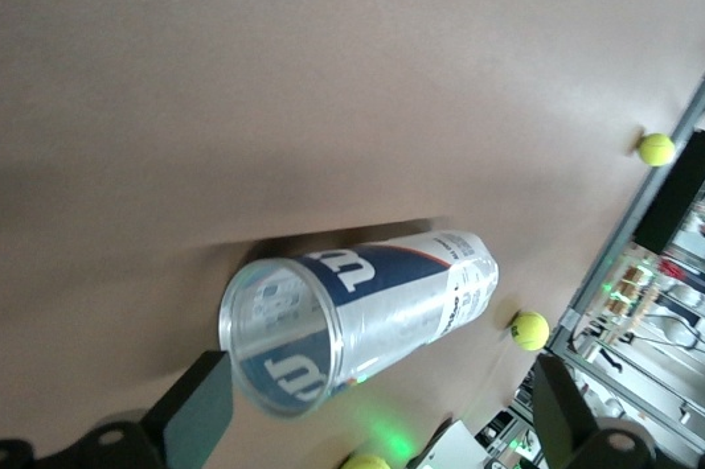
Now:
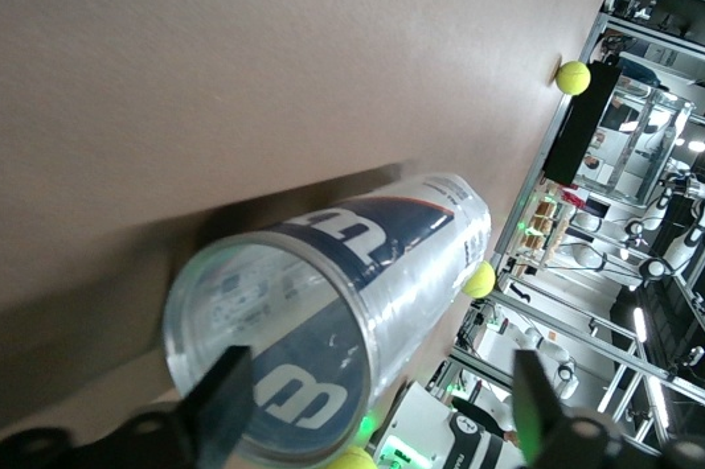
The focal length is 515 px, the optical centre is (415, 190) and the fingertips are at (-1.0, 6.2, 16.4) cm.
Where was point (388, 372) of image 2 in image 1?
[352, 370]
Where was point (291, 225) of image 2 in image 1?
[307, 257]
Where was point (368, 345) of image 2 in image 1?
[333, 347]
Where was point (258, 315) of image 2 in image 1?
[288, 317]
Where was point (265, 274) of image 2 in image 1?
[297, 289]
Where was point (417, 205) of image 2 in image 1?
[415, 255]
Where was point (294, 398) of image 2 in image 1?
[299, 379]
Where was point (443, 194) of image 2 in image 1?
[448, 250]
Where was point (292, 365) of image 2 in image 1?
[305, 357]
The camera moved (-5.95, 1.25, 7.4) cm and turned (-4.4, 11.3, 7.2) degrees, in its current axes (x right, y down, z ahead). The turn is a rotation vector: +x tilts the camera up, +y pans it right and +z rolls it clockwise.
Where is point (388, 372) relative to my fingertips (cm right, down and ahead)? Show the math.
Match in image 1: (352, 370)
Lens distortion: small
With the camera's turn undone = (352, 370) rotated by (4.4, -11.3, -7.2) degrees = (270, 346)
Shift in x = 270 - 388 = -118 px
Pixels from centre = 270 - 415 = -145 px
Depth = (focal length * move right - pixels from centre * move ahead) / shift = (515 * (-5.95) - (-145) * 7.4) / (-118) = (-3064.25 - (-1073)) / (-118) = -1991.25 / (-118) = 16.9 cm
Right of the camera = (x - centre x) * depth / focal length = (388 - 415) * 16.9 / 515 = -0.9 cm
Down from the camera = (y - centre y) * depth / focal length = (372 - 190) * 16.9 / 515 = 6.0 cm
Offset = (right, down, depth) - fingertips = (-0.9, 6.0, 16.9) - (-1.0, 6.2, 16.4) = (0.1, -0.2, 0.5) cm
Between the fingers? yes
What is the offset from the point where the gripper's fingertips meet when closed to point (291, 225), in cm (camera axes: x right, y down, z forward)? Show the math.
Match in image 1: (307, 257)
Lens distortion: small
With the camera's turn undone = (307, 257) rotated by (4.4, -11.3, -7.2) degrees = (204, 240)
Shift in x = 204 - 291 = -87 px
Pixels from centre = 204 - 415 = -211 px
Depth = (focal length * move right - pixels from centre * move ahead) / shift = (515 * (-5.95) - (-211) * 7.4) / (-87) = (-3064.25 - (-1561.4)) / (-87) = -1502.85 / (-87) = 17.3 cm
Right of the camera = (x - centre x) * depth / focal length = (291 - 415) * 17.3 / 515 = -4.2 cm
Down from the camera = (y - centre y) * depth / focal length = (225 - 190) * 17.3 / 515 = 1.2 cm
Offset = (right, down, depth) - fingertips = (-4.2, 1.2, 17.3) - (-1.0, 6.2, 16.4) = (-3.2, -5.0, 0.9) cm
Between the fingers? no
